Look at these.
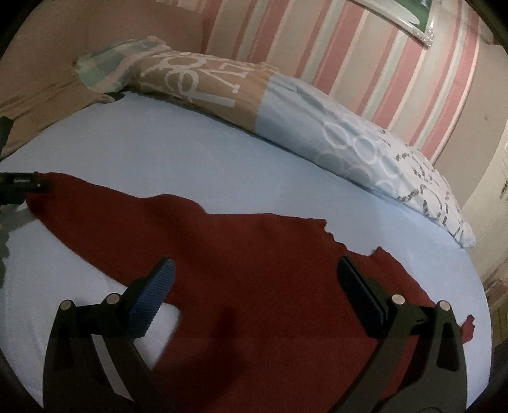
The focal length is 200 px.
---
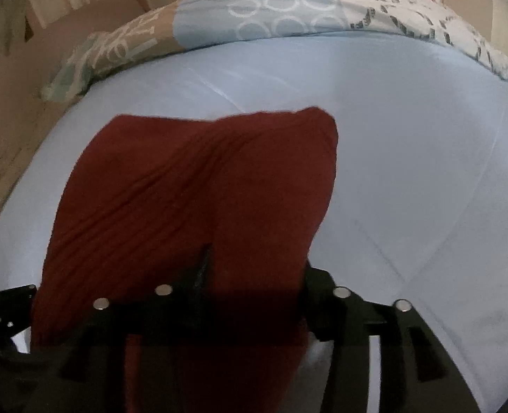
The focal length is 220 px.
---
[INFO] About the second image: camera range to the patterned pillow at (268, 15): 391 millimeters.
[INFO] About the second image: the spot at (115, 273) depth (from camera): 98 millimeters.
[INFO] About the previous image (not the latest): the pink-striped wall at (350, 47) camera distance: 940 millimeters.
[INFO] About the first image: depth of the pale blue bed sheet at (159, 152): 357 millimeters.
